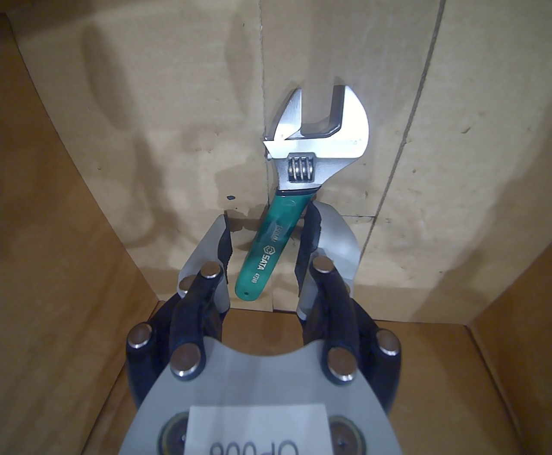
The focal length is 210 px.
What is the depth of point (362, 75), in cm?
7.5
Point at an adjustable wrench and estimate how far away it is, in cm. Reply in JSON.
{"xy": [311, 160], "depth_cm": 9.2}
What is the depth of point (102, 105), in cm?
9.5
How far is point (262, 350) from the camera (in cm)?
16.5
